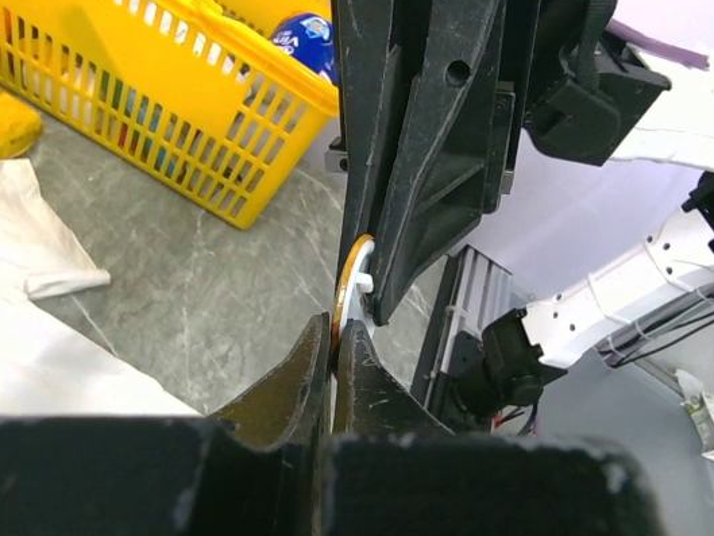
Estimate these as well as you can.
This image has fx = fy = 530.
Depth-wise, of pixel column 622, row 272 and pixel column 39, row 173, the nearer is pixel column 622, row 272.
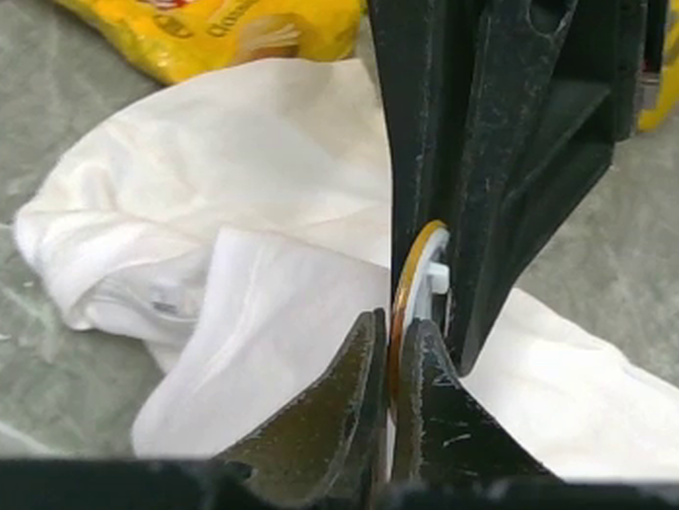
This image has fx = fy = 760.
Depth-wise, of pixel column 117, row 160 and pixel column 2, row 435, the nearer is pixel column 2, row 435.
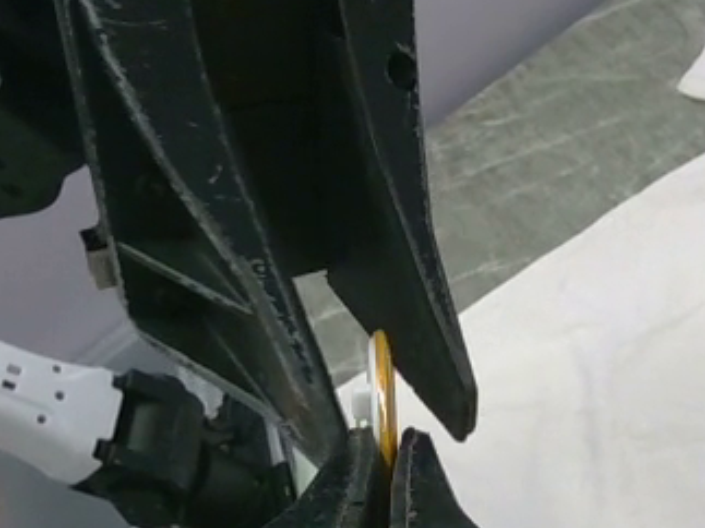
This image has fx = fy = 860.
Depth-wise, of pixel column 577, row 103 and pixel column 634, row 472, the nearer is pixel column 634, row 472.
